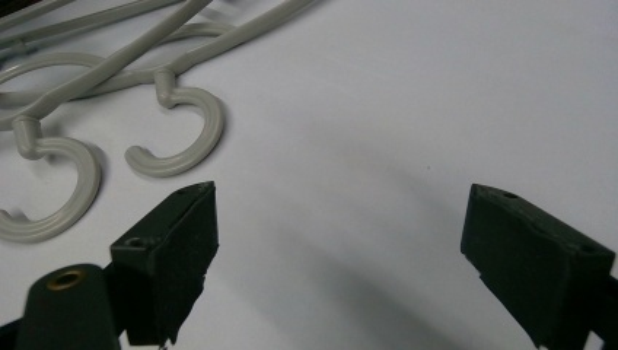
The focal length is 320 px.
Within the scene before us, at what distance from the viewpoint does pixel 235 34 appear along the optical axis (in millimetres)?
230

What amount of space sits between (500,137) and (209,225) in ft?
0.52

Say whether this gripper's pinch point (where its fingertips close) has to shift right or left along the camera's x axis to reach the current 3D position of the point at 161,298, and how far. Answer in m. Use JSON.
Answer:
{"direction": "left", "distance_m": 0.039}

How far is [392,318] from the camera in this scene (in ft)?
0.44

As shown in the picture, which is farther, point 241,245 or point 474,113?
point 474,113

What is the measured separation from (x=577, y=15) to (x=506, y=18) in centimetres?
4.2

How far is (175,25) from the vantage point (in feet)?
0.78

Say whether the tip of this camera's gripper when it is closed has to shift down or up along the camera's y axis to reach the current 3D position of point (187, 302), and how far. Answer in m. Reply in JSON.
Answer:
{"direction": "down", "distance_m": 0.024}

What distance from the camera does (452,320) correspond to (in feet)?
0.43

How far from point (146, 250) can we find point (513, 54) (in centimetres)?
22.9

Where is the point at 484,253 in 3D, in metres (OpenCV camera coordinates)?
(0.048, 0.021, 0.085)

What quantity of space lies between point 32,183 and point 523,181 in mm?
282

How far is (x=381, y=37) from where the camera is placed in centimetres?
22.2

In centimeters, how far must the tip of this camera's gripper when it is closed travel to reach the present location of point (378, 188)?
5.8

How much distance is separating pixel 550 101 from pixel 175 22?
253 millimetres

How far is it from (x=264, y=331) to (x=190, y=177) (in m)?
0.10

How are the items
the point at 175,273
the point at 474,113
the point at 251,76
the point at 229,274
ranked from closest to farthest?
1. the point at 175,273
2. the point at 229,274
3. the point at 474,113
4. the point at 251,76

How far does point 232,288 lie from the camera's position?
0.486 ft

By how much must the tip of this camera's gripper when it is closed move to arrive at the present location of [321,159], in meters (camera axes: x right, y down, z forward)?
(-0.002, -0.015, 0.065)

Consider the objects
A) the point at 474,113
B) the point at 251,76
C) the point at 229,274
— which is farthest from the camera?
the point at 251,76

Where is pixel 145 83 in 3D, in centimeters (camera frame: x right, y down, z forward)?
(-11.9, -6.6, 22.9)

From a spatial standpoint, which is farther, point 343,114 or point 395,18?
point 395,18

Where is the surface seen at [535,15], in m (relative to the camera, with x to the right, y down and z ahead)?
(0.154, -0.108, 0.212)

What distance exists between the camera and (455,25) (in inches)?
8.60

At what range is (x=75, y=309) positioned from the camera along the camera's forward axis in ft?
0.17

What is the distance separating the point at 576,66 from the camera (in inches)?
7.34
